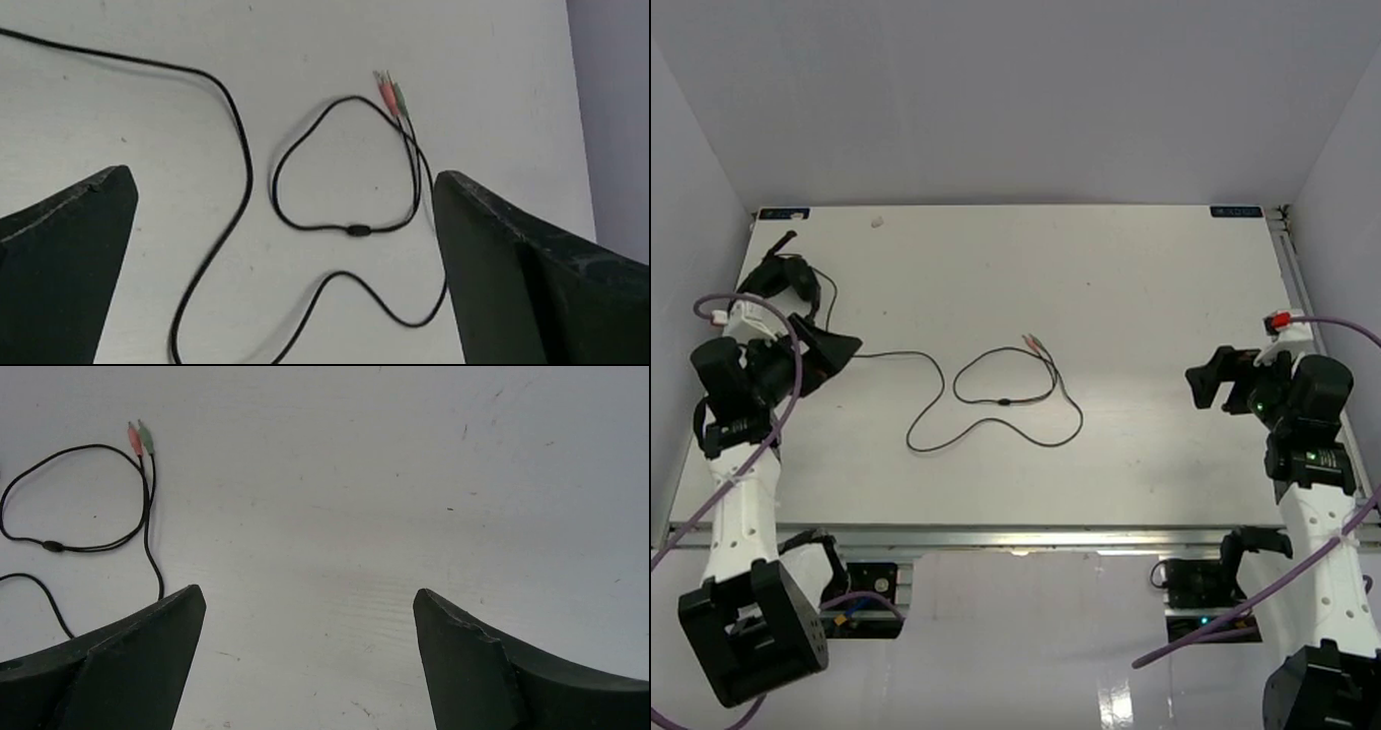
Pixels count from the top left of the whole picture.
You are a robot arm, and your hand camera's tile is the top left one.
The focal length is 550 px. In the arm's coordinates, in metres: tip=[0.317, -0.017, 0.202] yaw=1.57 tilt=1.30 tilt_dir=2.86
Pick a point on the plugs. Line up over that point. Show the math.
Plugs: pixel (391, 91)
Spot straight below the gripper: (36, 228)
Gap right in the picture: about 0.292 m
Gap up in the picture: about 0.146 m
Picture right, in the arm's axes = (cos(yaw), sin(yaw)) = (cos(1.57), sin(1.57)) = (0.001, 1.000)
Picture up, in the arm's axes = (-sin(yaw), cos(yaw)) = (-1.000, 0.001)
Move = gap right * picture right + gap up * picture up = 0.292 * (0.001, 1.000) + 0.146 * (-1.000, 0.001) = (-0.146, 0.292) m
New position = tip + move = (0.317, -0.017) + (-0.146, 0.292) = (0.171, 0.275) m
Distance to move = sqrt((-0.146)^2 + 0.292^2) = 0.326 m
Already lined up (within 0.02 m)? 0.326 >= 0.02, so no
